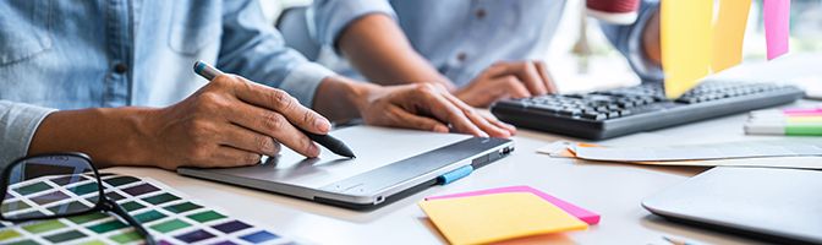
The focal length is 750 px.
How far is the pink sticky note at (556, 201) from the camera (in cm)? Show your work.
Edge pixels: (429, 197), (599, 222)
Actual size ≈ 11.3 cm
Apparent size = √((599 - 429)² + (222 - 197)²) = 172 px
Distance from the camera = focal length · actual size / apparent size = 750 · 11.3 / 172 = 49.3 cm
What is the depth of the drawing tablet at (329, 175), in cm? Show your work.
Edge pixels: (176, 168), (481, 166)
Actual size ≈ 23.0 cm
Apparent size = √((481 - 176)² + (168 - 166)²) = 305 px
Distance from the camera = focal length · actual size / apparent size = 750 · 23.0 / 305 = 56.6 cm
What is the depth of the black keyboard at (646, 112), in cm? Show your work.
Edge pixels: (507, 122), (798, 89)
Actual size ≈ 32.9 cm
Apparent size = √((798 - 507)² + (122 - 89)²) = 293 px
Distance from the camera = focal length · actual size / apparent size = 750 · 32.9 / 293 = 84.2 cm
